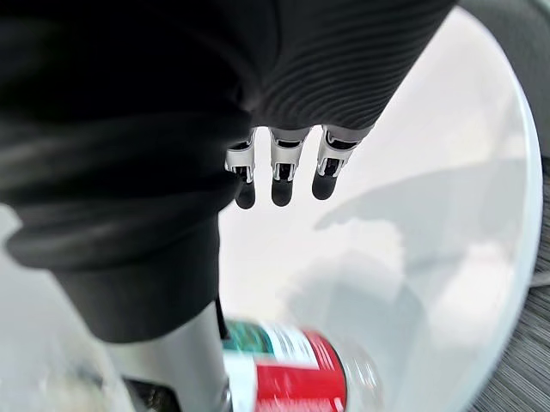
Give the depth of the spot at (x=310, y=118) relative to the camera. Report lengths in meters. 0.080
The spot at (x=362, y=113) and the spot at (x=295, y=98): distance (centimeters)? 2.5
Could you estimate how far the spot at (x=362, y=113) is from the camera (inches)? 3.2
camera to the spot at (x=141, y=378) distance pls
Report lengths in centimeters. 6.3
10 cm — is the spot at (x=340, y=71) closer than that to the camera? yes
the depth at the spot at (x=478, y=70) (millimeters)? 153
